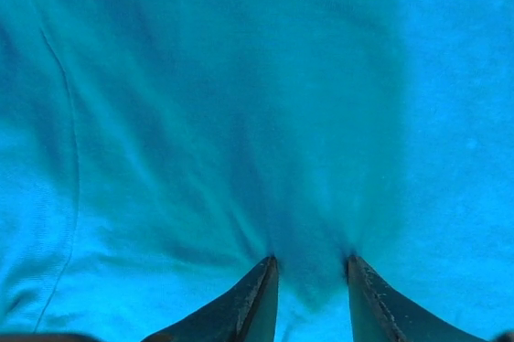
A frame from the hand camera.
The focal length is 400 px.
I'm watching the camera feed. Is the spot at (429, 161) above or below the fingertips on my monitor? above
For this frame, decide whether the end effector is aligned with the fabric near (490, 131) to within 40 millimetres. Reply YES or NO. NO
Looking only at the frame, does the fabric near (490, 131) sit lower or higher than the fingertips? higher
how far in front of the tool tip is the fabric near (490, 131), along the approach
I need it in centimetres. 2.3
